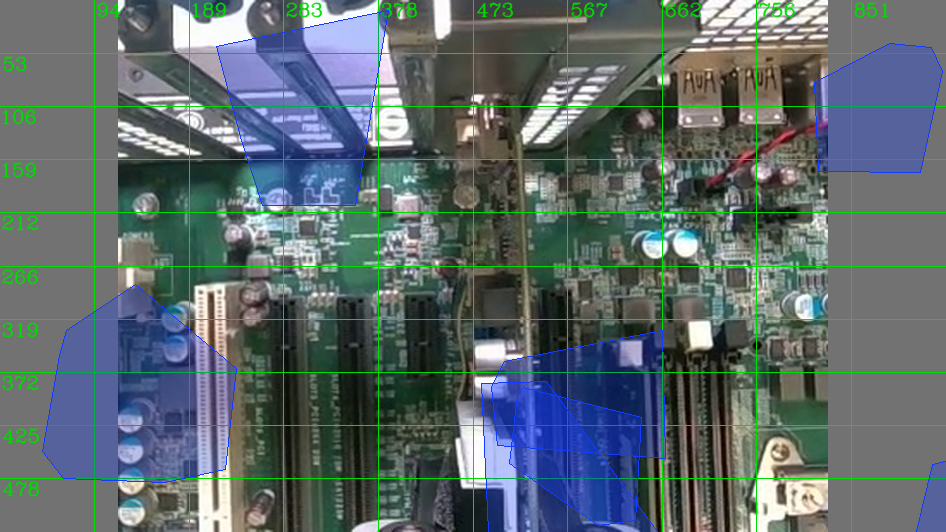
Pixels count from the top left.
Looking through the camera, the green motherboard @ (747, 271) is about 216 millimeters away.
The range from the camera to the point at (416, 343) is 204 millimeters.
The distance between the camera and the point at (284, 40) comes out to 101 millimeters.
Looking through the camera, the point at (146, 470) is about 204 millimeters away.
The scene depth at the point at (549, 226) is 213 millimeters.
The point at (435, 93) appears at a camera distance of 135 millimeters.
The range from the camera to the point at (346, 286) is 211 millimeters.
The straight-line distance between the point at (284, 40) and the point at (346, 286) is 117 millimeters.
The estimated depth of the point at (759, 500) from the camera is 215 millimeters.
